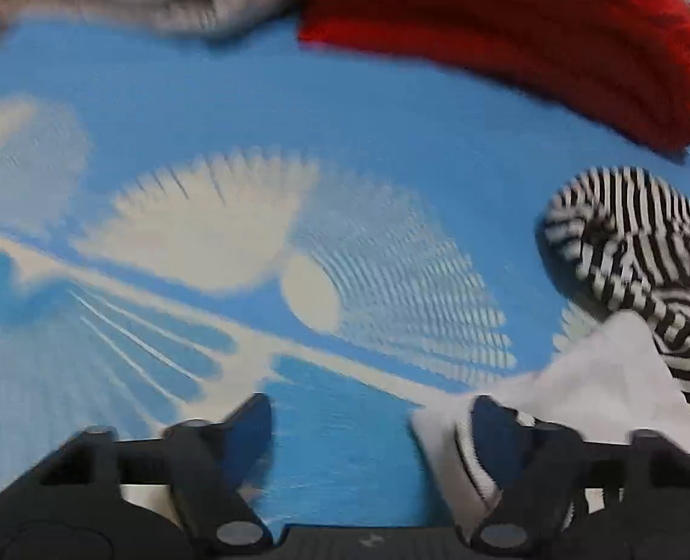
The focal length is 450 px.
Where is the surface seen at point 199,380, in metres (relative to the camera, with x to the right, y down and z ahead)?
(-0.070, 0.047, 0.201)

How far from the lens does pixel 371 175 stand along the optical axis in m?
0.328

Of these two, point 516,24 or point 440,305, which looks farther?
point 516,24

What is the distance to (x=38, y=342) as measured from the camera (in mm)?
197

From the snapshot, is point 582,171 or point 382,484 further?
point 582,171

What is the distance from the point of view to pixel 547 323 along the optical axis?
0.259m

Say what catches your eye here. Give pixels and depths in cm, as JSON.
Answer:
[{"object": "bedspread", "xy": [266, 131], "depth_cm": 34.9}, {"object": "folded red knit", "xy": [501, 5], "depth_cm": 41.5}]

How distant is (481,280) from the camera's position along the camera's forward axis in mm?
274

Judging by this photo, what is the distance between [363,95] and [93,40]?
364mm

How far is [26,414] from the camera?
171mm

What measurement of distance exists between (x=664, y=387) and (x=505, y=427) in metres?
0.162

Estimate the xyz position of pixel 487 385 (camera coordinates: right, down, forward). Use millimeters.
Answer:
(74, 55, 220)

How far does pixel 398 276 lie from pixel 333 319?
5.2 cm

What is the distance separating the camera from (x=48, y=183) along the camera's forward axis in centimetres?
27.6

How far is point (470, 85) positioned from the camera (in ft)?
1.563

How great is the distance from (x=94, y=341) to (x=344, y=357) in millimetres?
131

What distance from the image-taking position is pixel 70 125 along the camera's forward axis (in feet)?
1.071

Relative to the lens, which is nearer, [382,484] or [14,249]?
[382,484]
